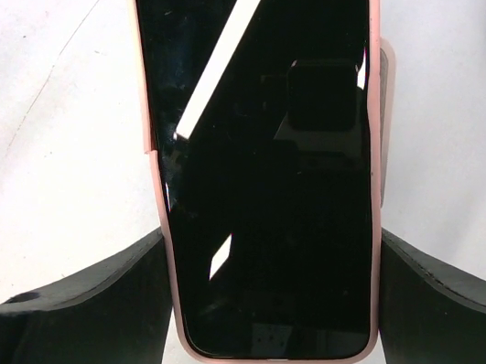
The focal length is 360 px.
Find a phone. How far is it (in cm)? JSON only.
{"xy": [260, 60], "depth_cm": 10.9}
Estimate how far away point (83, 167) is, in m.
0.238
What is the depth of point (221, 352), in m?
0.129
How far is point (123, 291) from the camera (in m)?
0.094
